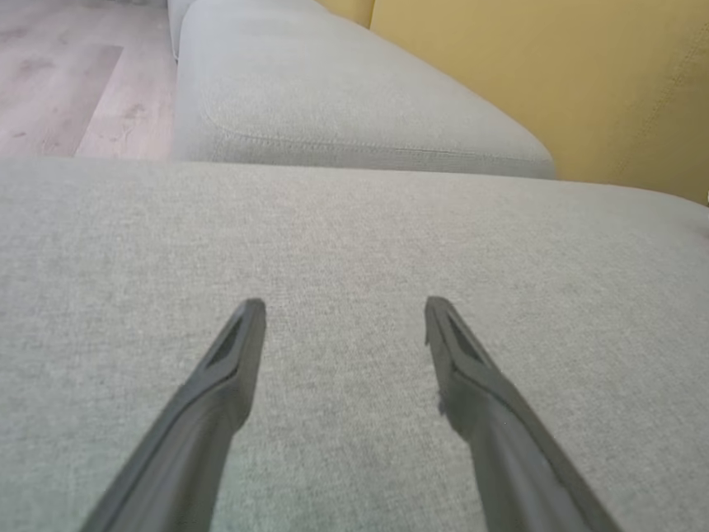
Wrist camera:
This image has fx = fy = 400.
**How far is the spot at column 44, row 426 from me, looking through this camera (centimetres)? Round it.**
11 cm

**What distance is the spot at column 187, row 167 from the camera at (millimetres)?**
285 mm

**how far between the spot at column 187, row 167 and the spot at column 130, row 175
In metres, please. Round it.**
0.04 m

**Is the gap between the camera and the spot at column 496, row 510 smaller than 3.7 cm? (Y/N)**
N

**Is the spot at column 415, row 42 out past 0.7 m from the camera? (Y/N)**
Y

